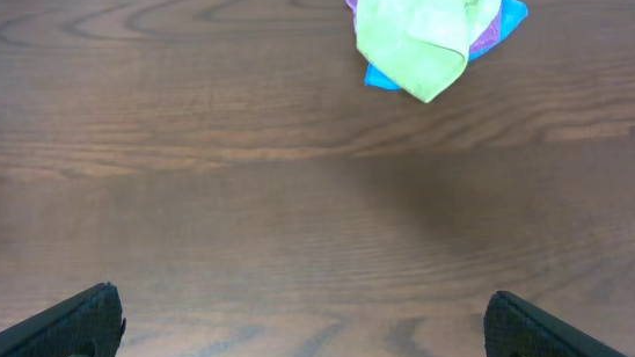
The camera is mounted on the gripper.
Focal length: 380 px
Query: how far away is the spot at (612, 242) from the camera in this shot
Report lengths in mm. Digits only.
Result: 395
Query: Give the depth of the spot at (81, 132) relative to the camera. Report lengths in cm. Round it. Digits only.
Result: 45
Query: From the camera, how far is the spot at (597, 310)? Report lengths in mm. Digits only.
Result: 369
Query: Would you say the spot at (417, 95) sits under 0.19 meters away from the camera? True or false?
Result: False.
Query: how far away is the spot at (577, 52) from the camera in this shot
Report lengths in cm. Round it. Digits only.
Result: 49
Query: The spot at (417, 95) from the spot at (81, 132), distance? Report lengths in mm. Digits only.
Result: 417
